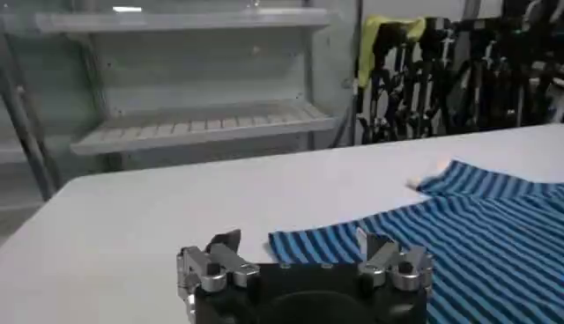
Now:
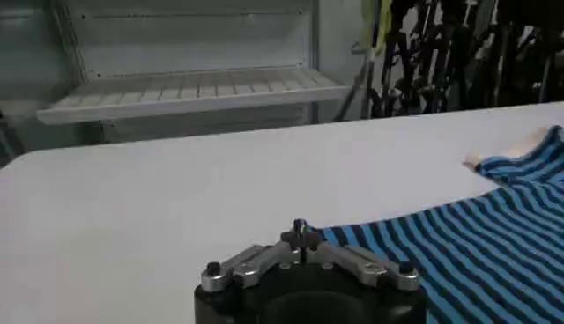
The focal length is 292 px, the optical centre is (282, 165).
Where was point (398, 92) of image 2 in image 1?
[384, 121]
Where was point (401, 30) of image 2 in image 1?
[384, 67]
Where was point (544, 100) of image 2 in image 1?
[521, 125]
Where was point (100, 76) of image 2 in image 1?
[121, 112]
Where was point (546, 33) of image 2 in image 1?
[516, 67]
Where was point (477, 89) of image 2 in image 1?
[460, 115]
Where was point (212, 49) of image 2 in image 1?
[219, 87]
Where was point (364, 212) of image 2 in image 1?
[327, 216]
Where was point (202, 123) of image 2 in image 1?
[209, 152]
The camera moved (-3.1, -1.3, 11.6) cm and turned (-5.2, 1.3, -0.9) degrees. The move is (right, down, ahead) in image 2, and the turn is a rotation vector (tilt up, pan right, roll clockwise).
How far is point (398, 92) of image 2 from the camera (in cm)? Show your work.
In image 1: (384, 121)
Lens distortion: small
Without the rotation = (384, 121) rotated by (5.2, -1.3, 0.9) degrees = (379, 95)
Shift in x = 379 - 398 = -19 px
Pixels from centre = 379 - 282 = 97 px
Depth = (focal length × move right - pixels from centre × move ahead) / shift = (292 × (-3.1) - 97 × 11.6) / (-19) = (-905.2 - 1125.2) / (-19) = -2030.4 / (-19) = 106.9 cm
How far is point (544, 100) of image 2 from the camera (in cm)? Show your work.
In image 1: (521, 125)
Lens distortion: small
Without the rotation = (521, 125) rotated by (5.2, -1.3, 0.9) degrees = (515, 102)
Shift in x = 515 - 544 = -29 px
Pixels from centre = 515 - 282 = 233 px
Depth = (focal length × move right - pixels from centre × move ahead) / shift = (292 × (-3.1) - 233 × 11.6) / (-29) = (-905.2 - 2702.8) / (-29) = -3608 / (-29) = 124.4 cm
